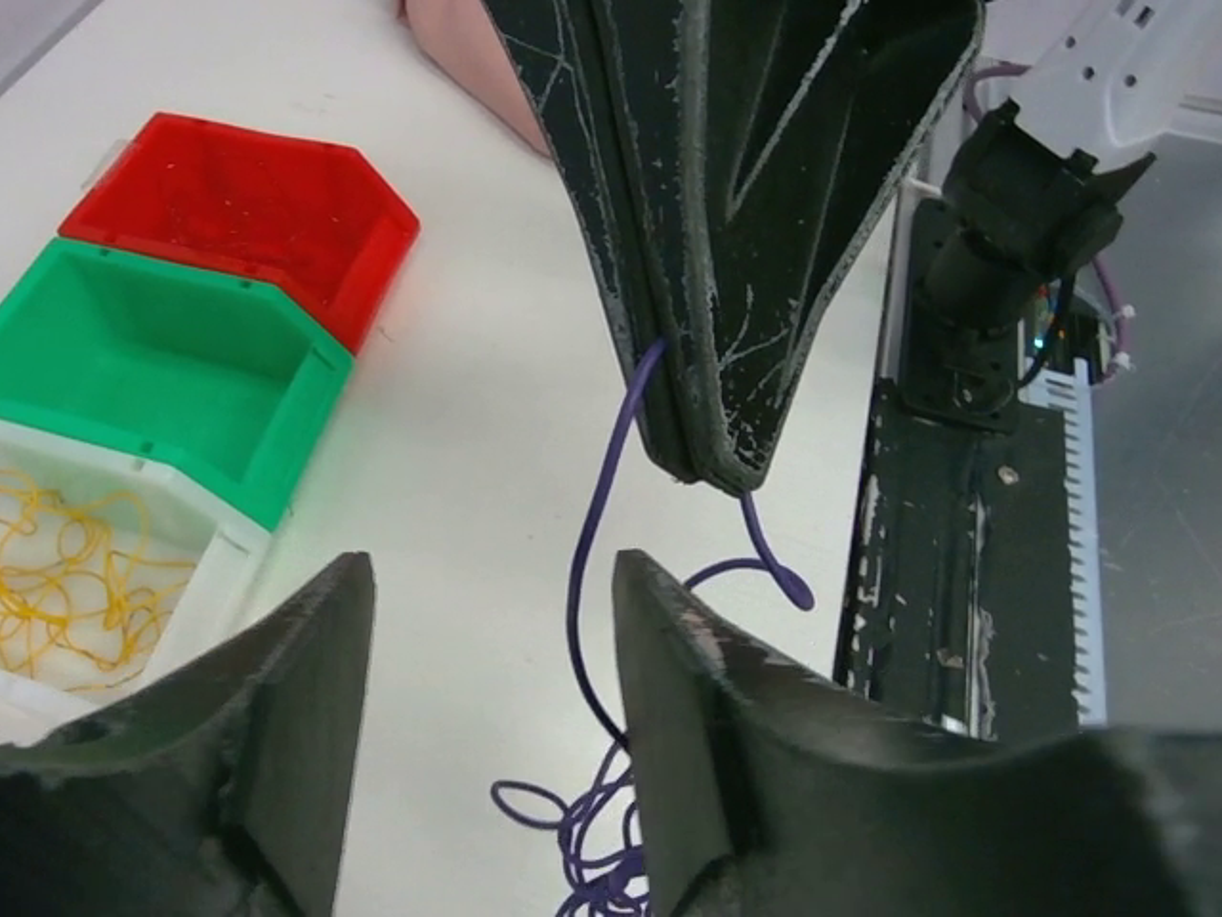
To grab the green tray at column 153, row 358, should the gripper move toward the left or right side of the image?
left
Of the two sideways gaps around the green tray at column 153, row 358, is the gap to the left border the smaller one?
yes
